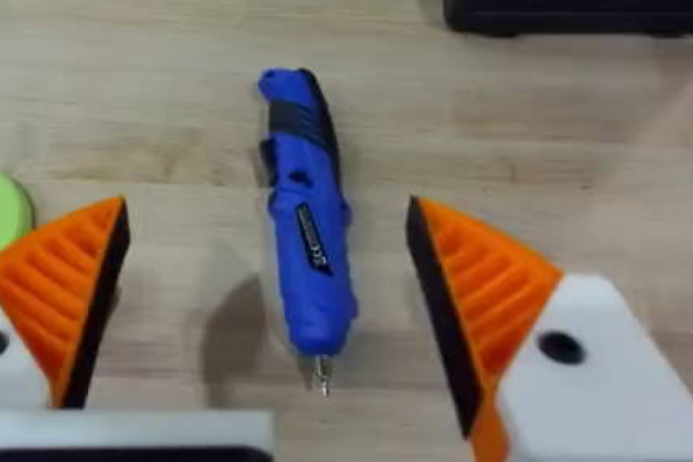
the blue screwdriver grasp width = 5.0 centimetres
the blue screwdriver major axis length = 21.1 centimetres
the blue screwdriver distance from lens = 38.3 centimetres
